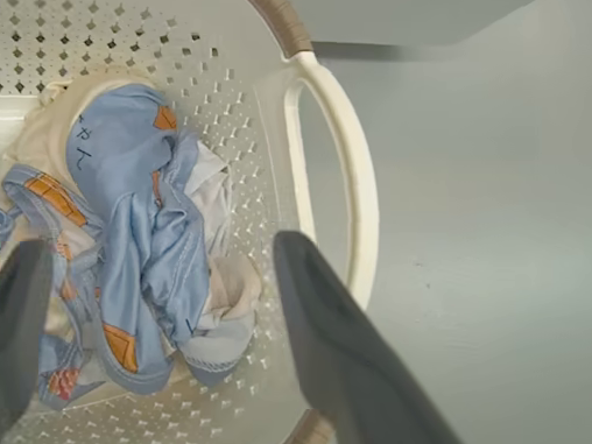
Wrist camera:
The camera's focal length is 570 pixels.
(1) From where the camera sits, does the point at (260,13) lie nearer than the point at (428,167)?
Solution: yes
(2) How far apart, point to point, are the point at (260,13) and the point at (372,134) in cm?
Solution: 20.7
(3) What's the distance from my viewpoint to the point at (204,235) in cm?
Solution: 26.8
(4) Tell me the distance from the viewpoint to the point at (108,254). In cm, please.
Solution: 24.4
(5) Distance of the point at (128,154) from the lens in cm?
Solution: 25.2
